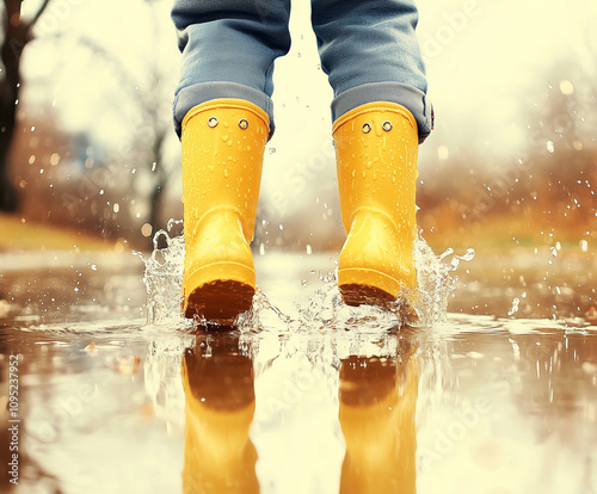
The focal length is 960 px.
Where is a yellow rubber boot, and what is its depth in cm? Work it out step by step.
Position in the image: (220, 204)
Endpoints: (215, 319), (227, 99)
Size in pixels = √((227 − 215)² + (319 − 99)²) = 220 px
Real size ≈ 22.4 cm
Distance from the camera = focal length × real size / size in pixels = 960 × 22.4 / 220 = 97.7 cm
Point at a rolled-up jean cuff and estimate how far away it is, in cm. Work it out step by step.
Position in the image: (388, 96)
Endpoints: (338, 94), (432, 110)
Size in pixels = √((432 − 338)² + (110 − 94)²) = 95 px
Real size ≈ 10.0 cm
Distance from the camera = focal length × real size / size in pixels = 960 × 10.0 / 95 = 101.1 cm
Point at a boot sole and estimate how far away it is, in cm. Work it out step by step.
Position in the image: (220, 291)
Endpoints: (183, 306), (253, 279)
Size in pixels = √((253 − 183)² + (306 − 279)²) = 75 px
Real size ≈ 7.3 cm
Distance from the camera = focal length × real size / size in pixels = 960 × 7.3 / 75 = 93.4 cm
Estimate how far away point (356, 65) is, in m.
1.010
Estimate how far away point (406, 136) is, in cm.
100.0
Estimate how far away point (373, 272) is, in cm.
93.0
